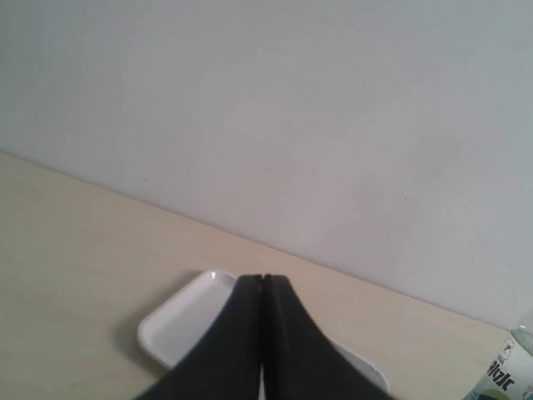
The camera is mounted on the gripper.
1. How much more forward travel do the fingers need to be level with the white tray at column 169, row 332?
10.5 in.
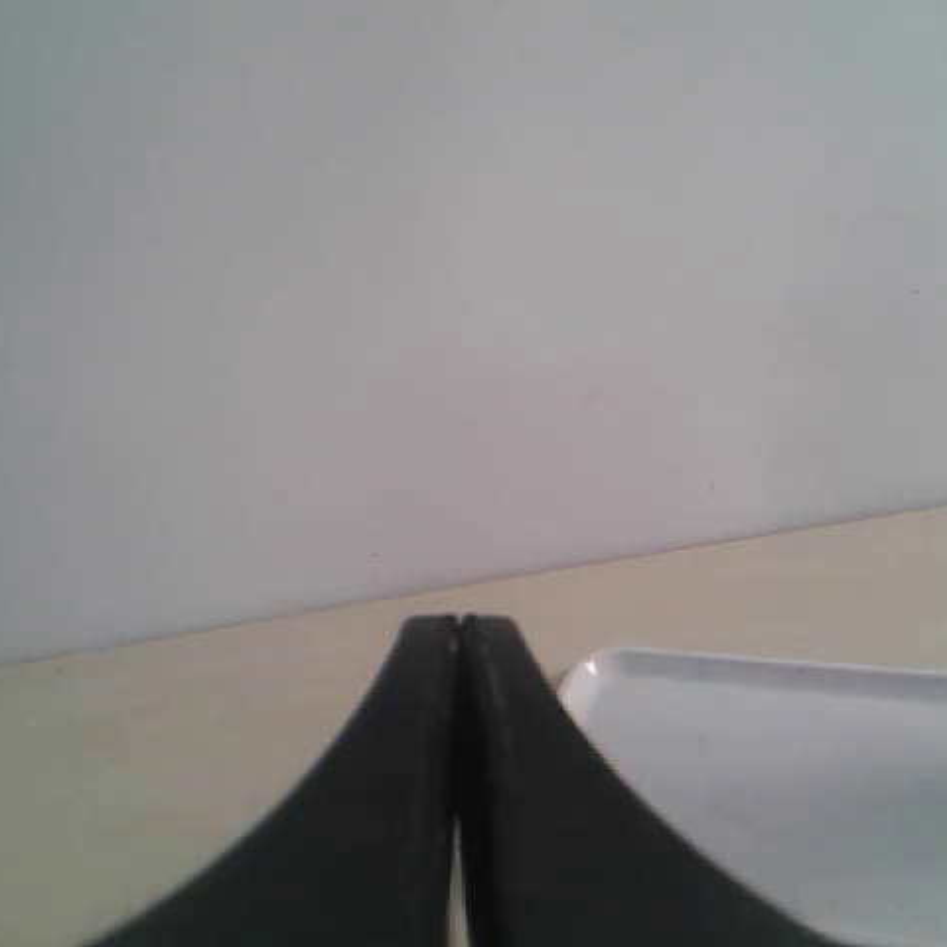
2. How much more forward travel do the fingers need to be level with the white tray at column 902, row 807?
9.8 in.
